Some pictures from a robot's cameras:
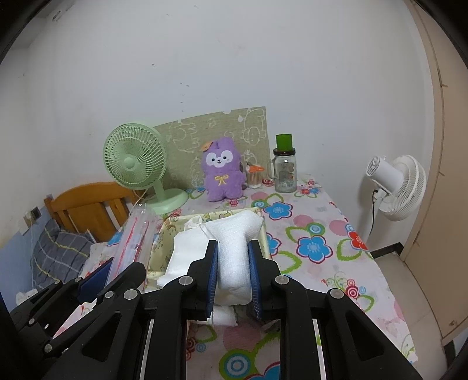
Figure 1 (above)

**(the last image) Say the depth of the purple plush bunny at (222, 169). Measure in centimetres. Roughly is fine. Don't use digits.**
fifty-nine centimetres

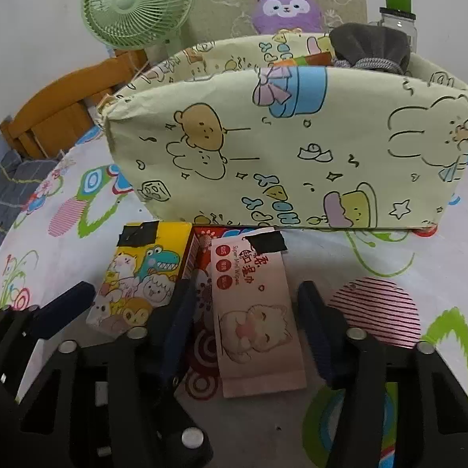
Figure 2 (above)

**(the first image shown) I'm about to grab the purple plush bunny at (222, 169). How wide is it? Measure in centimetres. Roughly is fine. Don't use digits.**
thirteen centimetres

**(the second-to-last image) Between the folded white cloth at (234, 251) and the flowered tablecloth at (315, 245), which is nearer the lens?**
the folded white cloth

